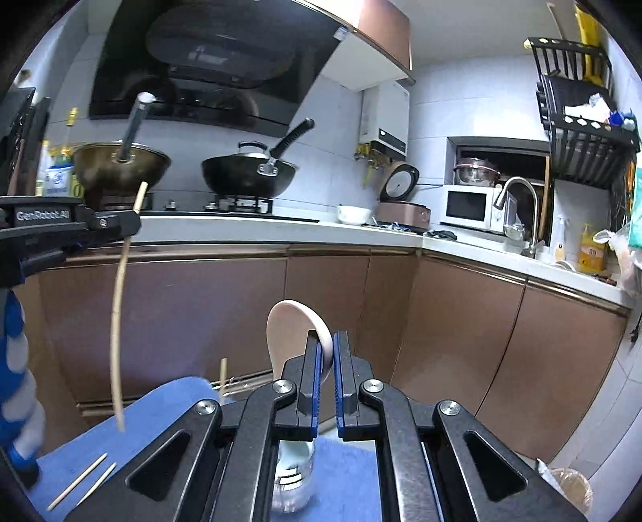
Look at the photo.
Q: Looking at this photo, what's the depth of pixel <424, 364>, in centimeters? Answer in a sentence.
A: The depth is 93.1 centimeters.
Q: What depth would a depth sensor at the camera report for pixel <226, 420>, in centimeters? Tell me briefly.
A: 6.7 centimeters from the camera.
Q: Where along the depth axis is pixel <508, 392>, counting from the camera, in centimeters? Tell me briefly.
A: Depth: 63.2 centimeters.
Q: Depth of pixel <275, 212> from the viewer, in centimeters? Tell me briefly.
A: Roughly 112.1 centimeters.
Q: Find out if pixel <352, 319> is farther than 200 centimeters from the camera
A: no
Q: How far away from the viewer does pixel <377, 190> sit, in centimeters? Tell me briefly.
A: Roughly 148.4 centimeters from the viewpoint.
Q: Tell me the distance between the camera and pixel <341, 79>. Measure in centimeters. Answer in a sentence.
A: It's roughly 106.3 centimeters from the lens.
